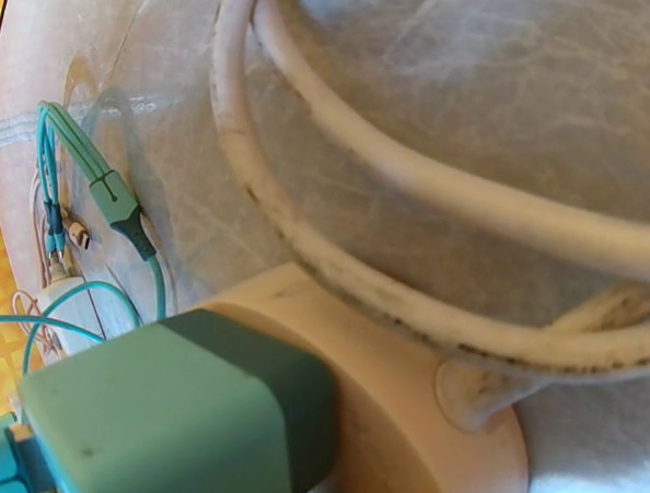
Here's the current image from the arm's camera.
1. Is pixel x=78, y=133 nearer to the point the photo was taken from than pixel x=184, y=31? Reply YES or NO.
NO
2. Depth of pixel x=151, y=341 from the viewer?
7.8 centimeters
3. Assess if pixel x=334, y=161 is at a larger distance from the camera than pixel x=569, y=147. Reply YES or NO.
YES
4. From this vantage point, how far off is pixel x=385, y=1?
7.9 centimeters
